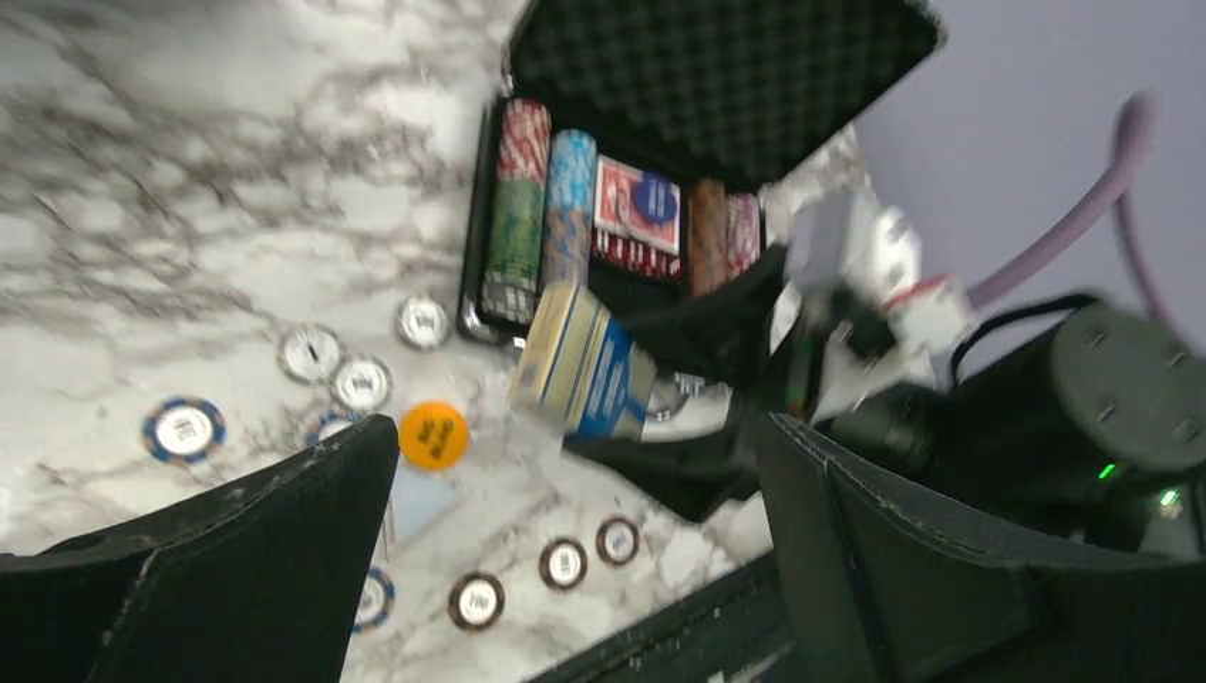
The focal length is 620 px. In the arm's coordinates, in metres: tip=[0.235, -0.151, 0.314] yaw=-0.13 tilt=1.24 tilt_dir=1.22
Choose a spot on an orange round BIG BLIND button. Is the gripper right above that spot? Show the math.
Orange round BIG BLIND button: at (433, 430)
Going straight down, the gripper lands at: (341, 497)
Error right in the picture ≈ 0.055 m
Error up in the picture ≈ 0.048 m
Picture right, in the arm's axes = (cos(yaw), sin(yaw)) = (cos(-0.13), sin(-0.13)) = (0.992, -0.130)
Picture up, in the arm's axes = (-sin(yaw), cos(yaw)) = (0.130, 0.992)
Move = error right · picture right + error up · picture up = 0.055 · (0.992, -0.130) + 0.048 · (0.130, 0.992) = (0.061, 0.040) m
Goal = tip + move = (0.235, -0.151) + (0.061, 0.040) = (0.296, -0.111) m
Length of the move = √(0.061² + 0.040²) = 0.073 m
Lined up (within 0.02 m)? 0.073 ≥ 0.02, so no
